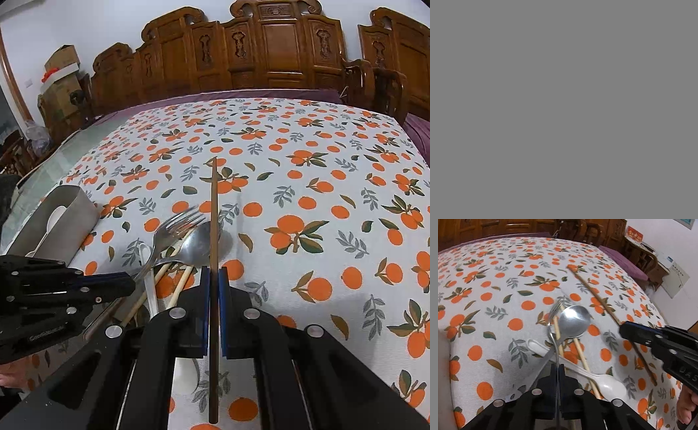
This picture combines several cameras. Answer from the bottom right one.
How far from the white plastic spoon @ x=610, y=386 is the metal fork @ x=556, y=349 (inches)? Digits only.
3.4
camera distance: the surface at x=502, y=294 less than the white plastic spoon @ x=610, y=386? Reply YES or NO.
NO
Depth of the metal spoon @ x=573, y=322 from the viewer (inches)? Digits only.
6.6
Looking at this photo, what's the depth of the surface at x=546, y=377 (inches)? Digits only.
3.7
